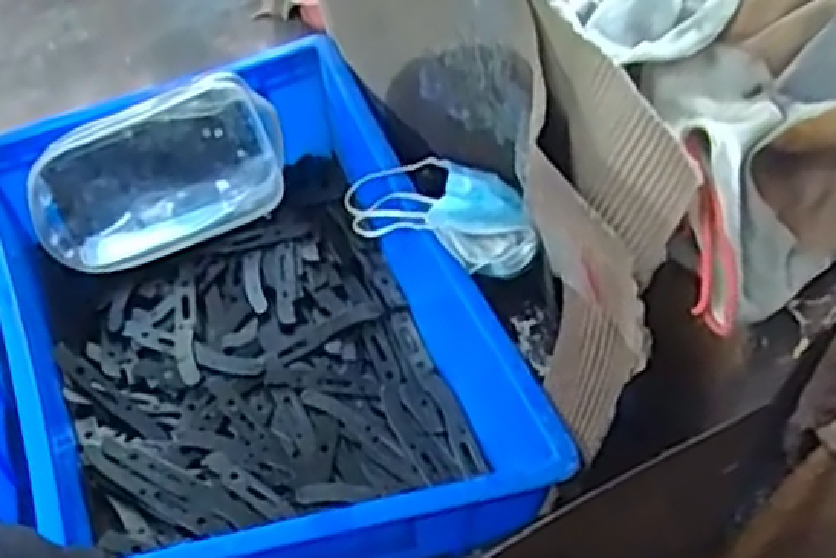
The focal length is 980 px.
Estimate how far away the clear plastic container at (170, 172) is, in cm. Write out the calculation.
Opposite edges: (34, 227), (281, 127)
Actual size ≈ 20.6 cm
Apparent size = sqrt((281 - 34)^2 + (227 - 127)^2) = 266 px
Depth = focal length * actual size / apparent size = 980 * 20.6 / 266 = 75.9 cm
